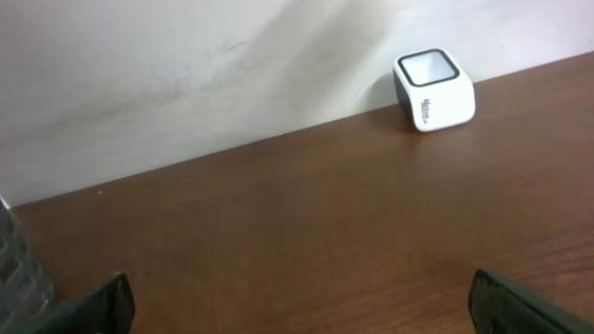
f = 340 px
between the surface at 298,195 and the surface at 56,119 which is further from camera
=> The surface at 56,119
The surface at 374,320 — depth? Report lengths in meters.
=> Roughly 0.27 metres
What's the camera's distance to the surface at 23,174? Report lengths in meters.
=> Roughly 0.66 metres
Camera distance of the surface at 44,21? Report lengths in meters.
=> Roughly 0.54 metres
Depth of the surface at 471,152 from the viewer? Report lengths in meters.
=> Roughly 0.44 metres
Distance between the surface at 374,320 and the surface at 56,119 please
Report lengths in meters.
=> Roughly 0.63 metres
